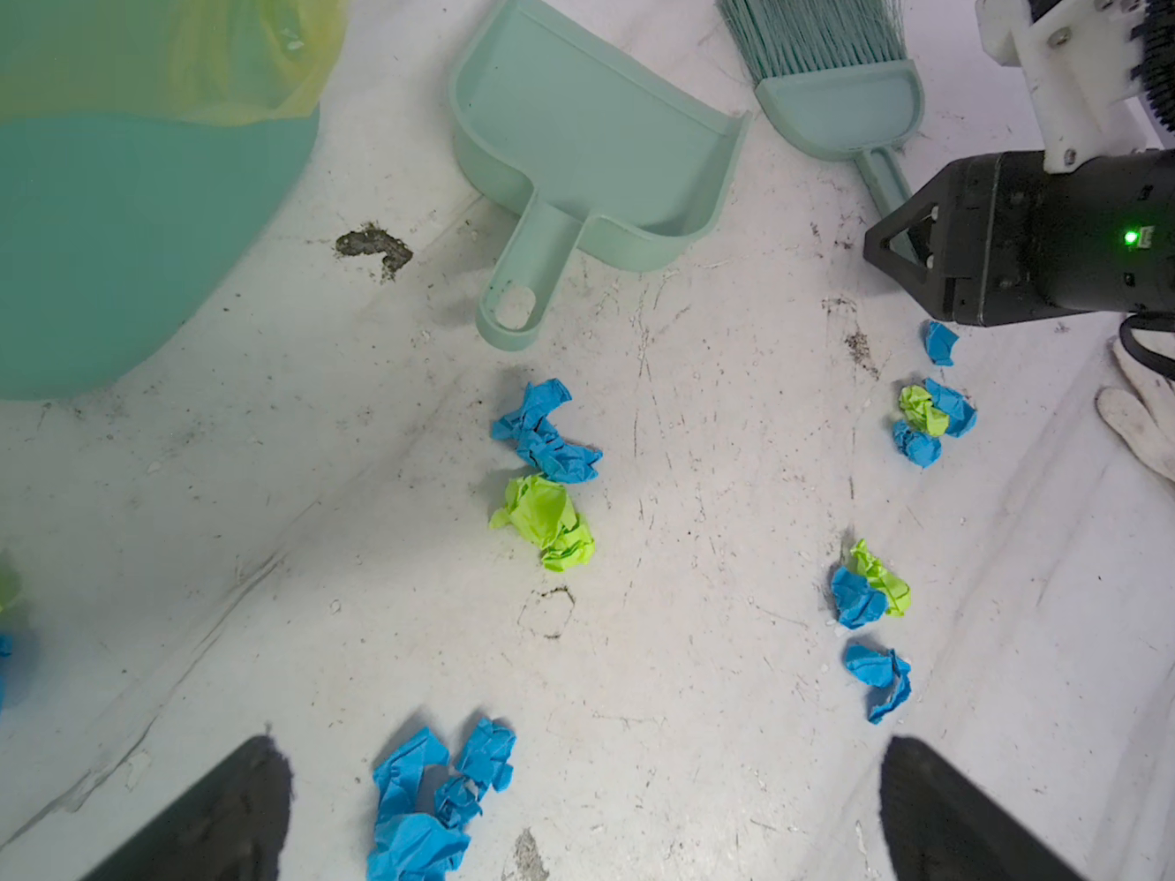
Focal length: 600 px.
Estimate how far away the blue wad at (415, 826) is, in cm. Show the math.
Physical size: about 2.9 cm
Edges: (375, 824), (462, 830)
Size in the image = sqrt((462 - 375)^2 + (830 - 824)^2) = 87 px
Depth = focal length * physical size / size in the image = 600 * 2.9 / 87 = 20.0 cm
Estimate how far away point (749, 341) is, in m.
0.31
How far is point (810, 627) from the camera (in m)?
0.28
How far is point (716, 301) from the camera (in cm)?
31.2
